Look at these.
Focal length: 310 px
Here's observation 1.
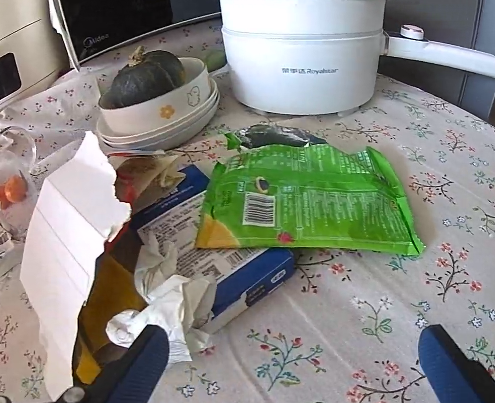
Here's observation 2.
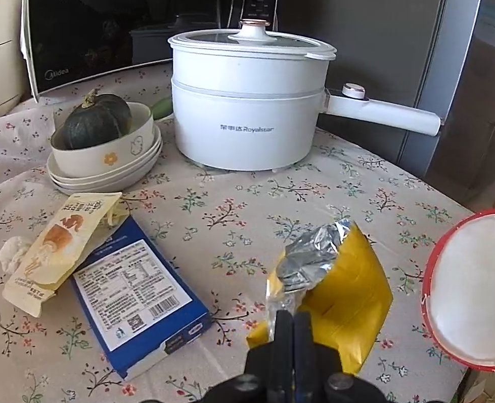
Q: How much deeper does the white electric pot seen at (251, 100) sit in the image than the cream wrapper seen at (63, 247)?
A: 4.1 inches
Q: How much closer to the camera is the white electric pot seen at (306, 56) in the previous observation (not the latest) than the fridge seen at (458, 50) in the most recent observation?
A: 2.9 inches
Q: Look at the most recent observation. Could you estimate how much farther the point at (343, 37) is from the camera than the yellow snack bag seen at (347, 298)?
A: 18.7 inches
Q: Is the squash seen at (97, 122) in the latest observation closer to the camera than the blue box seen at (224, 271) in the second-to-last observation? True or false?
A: False
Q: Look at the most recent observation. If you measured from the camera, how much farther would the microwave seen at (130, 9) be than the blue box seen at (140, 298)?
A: 6.9 inches
